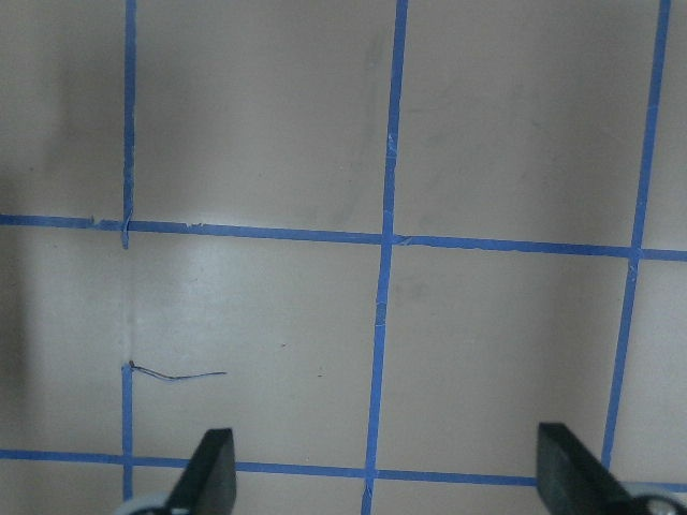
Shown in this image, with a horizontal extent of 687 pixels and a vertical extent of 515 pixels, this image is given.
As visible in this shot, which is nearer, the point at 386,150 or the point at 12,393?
the point at 386,150

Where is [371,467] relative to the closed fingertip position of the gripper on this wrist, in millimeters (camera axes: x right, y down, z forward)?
(15, 155, 347)

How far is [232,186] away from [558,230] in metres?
0.31

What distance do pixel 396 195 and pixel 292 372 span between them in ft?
0.66

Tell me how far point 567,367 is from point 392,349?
174mm

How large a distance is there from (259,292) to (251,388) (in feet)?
0.32

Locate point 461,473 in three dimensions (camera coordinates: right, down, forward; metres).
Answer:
(0.117, 0.220, 0.508)

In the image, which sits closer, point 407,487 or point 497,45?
point 497,45

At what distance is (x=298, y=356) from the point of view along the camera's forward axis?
0.49 m

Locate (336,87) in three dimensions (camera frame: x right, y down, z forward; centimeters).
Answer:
(-0.8, -15.6, 45.7)

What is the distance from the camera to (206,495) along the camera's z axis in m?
0.12

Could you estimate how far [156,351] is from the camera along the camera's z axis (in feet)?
1.61

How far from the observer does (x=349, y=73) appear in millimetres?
456

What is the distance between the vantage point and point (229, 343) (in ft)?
1.61

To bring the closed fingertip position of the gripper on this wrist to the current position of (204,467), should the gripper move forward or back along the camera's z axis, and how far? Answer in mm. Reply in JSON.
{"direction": "back", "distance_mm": 38}

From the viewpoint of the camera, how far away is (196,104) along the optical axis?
0.46m

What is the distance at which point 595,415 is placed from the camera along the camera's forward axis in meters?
0.50

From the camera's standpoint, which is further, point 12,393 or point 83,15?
point 12,393

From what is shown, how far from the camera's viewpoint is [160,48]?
1.486ft

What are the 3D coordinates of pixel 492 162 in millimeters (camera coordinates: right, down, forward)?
(137, -89, 466)

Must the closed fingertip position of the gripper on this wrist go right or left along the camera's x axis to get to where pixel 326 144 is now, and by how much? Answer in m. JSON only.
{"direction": "left", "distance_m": 0.029}

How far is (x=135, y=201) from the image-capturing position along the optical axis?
0.47 m

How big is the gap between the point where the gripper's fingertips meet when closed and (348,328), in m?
0.33

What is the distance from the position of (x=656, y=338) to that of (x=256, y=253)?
15.74 inches

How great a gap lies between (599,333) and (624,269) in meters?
0.07
